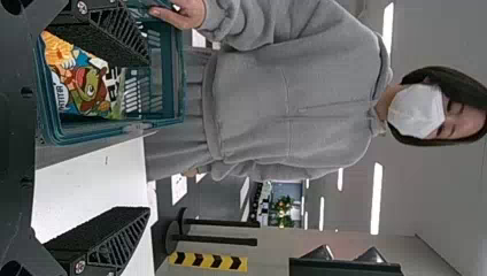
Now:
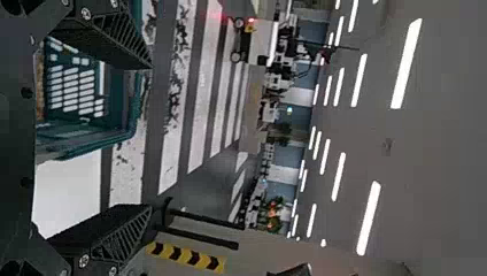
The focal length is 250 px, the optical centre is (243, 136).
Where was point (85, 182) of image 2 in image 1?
[138, 173]
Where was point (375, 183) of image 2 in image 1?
[377, 165]
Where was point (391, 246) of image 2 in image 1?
[402, 221]
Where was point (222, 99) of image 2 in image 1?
hidden
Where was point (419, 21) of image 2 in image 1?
[392, 4]
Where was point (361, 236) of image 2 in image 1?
[372, 218]
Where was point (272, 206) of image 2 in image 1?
[281, 206]
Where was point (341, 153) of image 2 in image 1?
hidden
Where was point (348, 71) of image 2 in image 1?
hidden
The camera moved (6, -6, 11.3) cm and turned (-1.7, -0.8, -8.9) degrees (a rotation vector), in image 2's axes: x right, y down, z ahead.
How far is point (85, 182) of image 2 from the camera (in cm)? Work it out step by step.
In image 1: (138, 173)
Lens distortion: small
Corrected for the turn = (138, 173) rotated by (1.7, 0.8, 8.9) degrees = (139, 149)
Disparity in x = 139 - 85 = 54 px
Pixels from centre = 139 - 243 = -104 px
Depth = (focal length × move right - pixels from centre × move ahead) / disparity = (250 × 6 - (-104) × 11.3) / 54 = (1500 - (-1175.2)) / 54 = 2675.2 / 54 = 49.5 cm
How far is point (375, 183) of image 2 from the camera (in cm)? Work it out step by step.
In image 1: (377, 165)
Lens distortion: small
Corrected for the turn = (377, 165) rotated by (1.7, 0.8, 8.9) degrees = (375, 178)
Disparity in y = 178 - 183 = -5 px, too small to triangulate
Depth ≈ 389.0 cm
